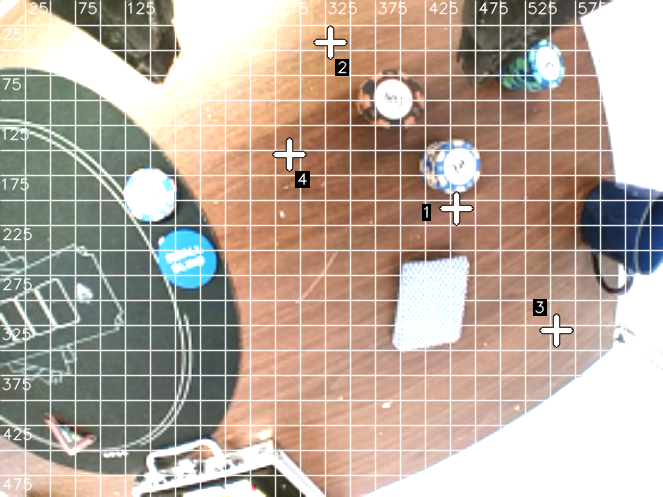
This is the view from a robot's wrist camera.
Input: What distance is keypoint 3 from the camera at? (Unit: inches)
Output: 14.2
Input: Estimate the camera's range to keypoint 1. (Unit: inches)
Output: 11.4
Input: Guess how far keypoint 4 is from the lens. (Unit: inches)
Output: 10.1
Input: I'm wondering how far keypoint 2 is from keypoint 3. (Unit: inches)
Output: 16.2
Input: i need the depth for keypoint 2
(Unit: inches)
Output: 9.2
